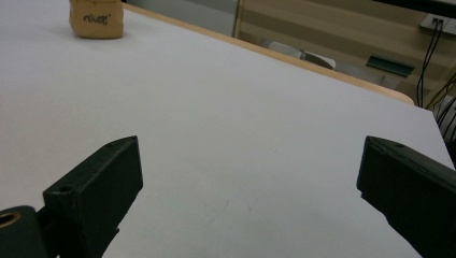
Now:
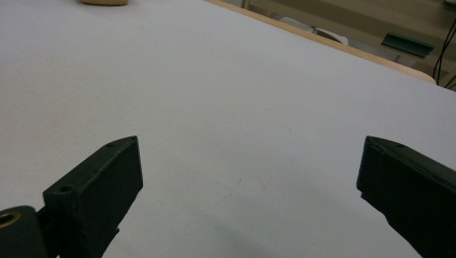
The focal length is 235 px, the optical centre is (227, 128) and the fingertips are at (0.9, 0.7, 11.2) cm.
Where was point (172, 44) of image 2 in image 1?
[164, 73]
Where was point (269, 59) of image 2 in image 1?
[255, 85]
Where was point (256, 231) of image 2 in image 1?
[243, 251]
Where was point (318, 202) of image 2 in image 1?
[306, 219]
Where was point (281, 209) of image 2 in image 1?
[268, 228]
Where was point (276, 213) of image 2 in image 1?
[263, 232]
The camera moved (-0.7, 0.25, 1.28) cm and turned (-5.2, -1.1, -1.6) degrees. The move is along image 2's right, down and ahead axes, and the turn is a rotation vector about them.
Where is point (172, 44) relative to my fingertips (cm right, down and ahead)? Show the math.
Match in image 1: (164, 73)
Lens distortion: small
Corrected for the turn = (164, 73) rotated by (5.2, 1.1, 1.6) degrees = (169, 49)
Disparity in y = 49 - 44 = 5 px, too small to triangulate
Depth by eye ≈ 30.6 cm
Right of the camera = (x - centre x) * depth / focal length = (172 - 227) * 30.6 / 235 = -7.2 cm
Down from the camera = (y - centre y) * depth / focal length = (44 - 128) * 30.6 / 235 = -10.9 cm
Offset = (right, down, depth) - fingertips = (-7.2, -10.9, 30.6) - (0.9, 0.7, 11.2) = (-8.1, -11.6, 19.4) cm
Would closing now pinch that exact spot? no
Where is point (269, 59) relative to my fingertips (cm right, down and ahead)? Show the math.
Match in image 1: (255, 85)
Lens distortion: small
Corrected for the turn = (255, 85) rotated by (5.2, 1.1, 1.6) degrees = (262, 63)
Disparity in x = 262 - 269 = -7 px, too small to triangulate
Depth by eye ≈ 31.7 cm
Right of the camera = (x - centre x) * depth / focal length = (269 - 227) * 31.7 / 235 = 5.7 cm
Down from the camera = (y - centre y) * depth / focal length = (59 - 128) * 31.7 / 235 = -9.3 cm
Offset = (right, down, depth) - fingertips = (5.7, -9.3, 31.7) - (0.9, 0.7, 11.2) = (4.8, -10.0, 20.5) cm
Would closing now pinch that exact spot? no
